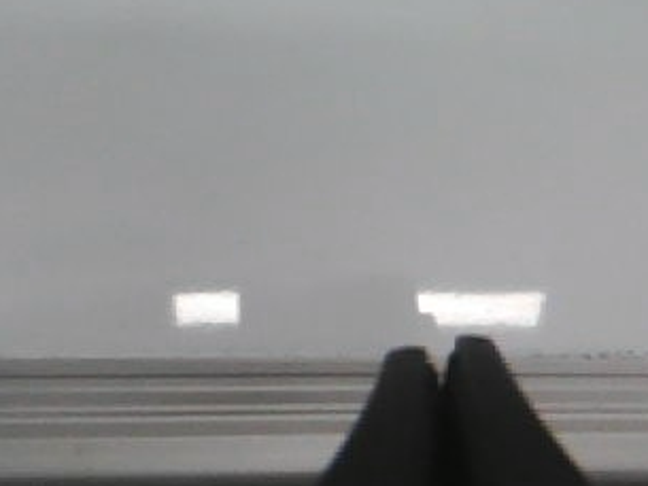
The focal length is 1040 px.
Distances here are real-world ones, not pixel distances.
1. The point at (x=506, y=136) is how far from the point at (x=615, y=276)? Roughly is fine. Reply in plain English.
The distance from the point at (x=615, y=276) to the point at (x=506, y=136) is 3 cm.
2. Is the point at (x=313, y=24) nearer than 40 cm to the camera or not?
Yep.
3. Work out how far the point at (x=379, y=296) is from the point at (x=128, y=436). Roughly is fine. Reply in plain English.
The point at (x=379, y=296) and the point at (x=128, y=436) sit about 5 cm from each other.
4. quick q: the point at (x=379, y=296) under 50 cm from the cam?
Yep.
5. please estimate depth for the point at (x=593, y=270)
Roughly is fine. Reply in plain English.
The z-distance from the camera to the point at (x=593, y=270) is 19 cm.
